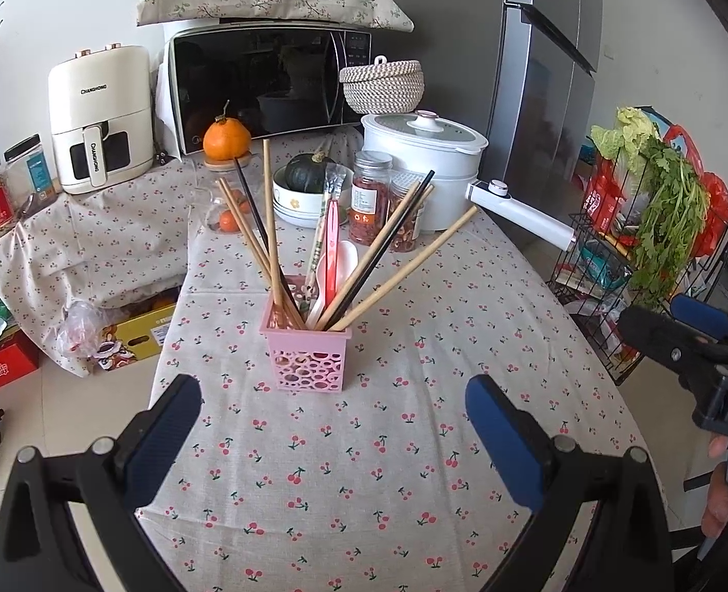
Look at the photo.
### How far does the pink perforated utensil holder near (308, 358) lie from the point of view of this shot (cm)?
28.0 centimeters

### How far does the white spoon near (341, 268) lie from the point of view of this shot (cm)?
28.7 centimeters

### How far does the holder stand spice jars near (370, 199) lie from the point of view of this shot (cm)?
46.4 centimeters

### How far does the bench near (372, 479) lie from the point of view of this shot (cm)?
25.5 centimeters

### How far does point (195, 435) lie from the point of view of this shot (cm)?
25.9 centimeters

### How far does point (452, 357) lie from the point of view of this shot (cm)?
37.2 centimeters

